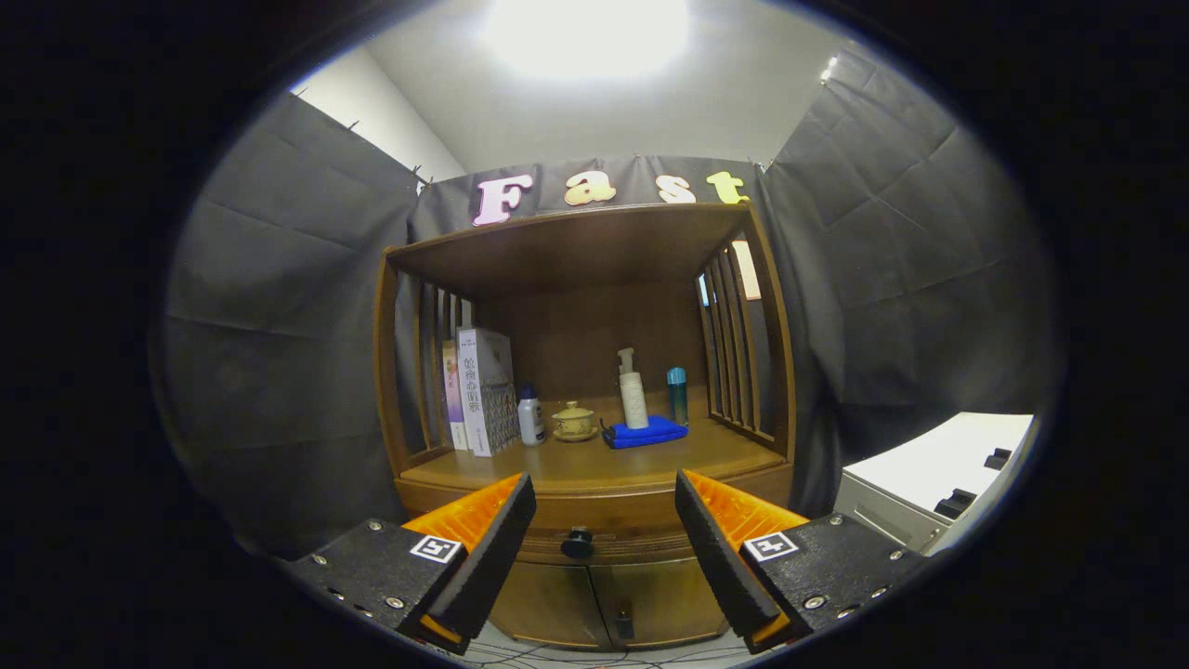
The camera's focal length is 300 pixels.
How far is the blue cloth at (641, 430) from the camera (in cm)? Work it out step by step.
Physical size ≈ 13.6 cm
Opposite edges: (603, 437), (678, 425)
Size in pixels = sqrt((678 - 603)^2 + (437 - 425)^2) = 76 px
Depth = focal length * physical size / size in pixels = 300 * 13.6 / 76 = 53.7 cm
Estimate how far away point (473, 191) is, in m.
1.192
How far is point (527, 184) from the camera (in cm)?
120.3
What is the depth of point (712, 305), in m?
0.573
